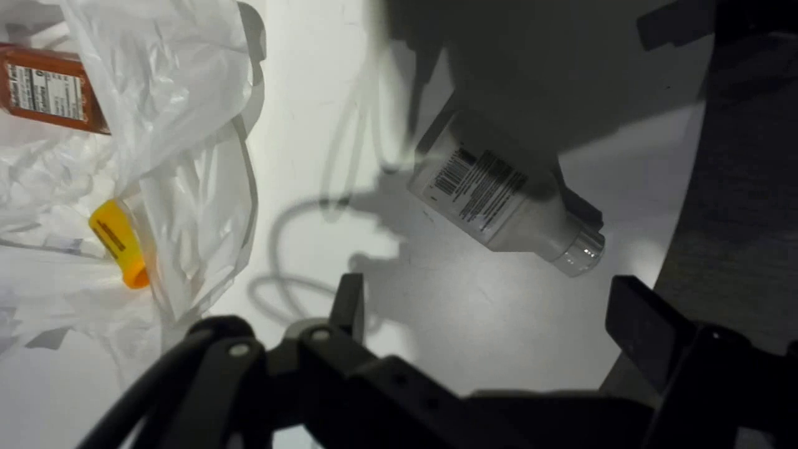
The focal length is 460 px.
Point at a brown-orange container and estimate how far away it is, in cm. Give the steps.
Location: (47, 93)
Edge pixels: (49, 123), (59, 52)
Apparent span = sqrt((59 - 49)**2 + (123 - 52)**2) = 72 px
Physical span ~ 4.6 cm
Depth = focal length * physical span / apparent span = 460 * 4.6 / 72 = 29.4 cm
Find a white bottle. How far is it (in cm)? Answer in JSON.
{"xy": [480, 186], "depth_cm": 24.2}
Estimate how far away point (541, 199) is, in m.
0.240
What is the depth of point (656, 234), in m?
0.279
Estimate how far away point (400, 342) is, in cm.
34.5
